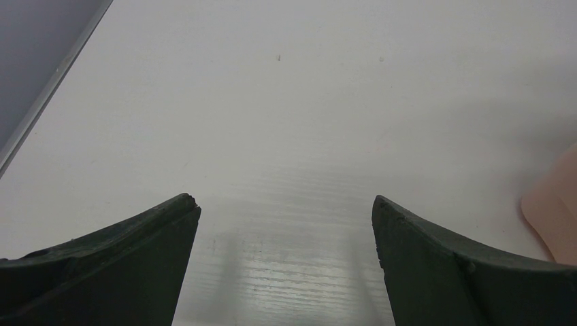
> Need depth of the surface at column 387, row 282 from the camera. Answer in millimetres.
126 mm.
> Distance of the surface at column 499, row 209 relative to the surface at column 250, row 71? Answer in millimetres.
217 mm.
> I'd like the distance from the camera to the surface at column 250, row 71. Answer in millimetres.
259 mm.
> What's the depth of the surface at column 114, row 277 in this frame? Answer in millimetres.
79 mm.
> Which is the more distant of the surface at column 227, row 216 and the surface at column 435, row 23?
The surface at column 435, row 23.
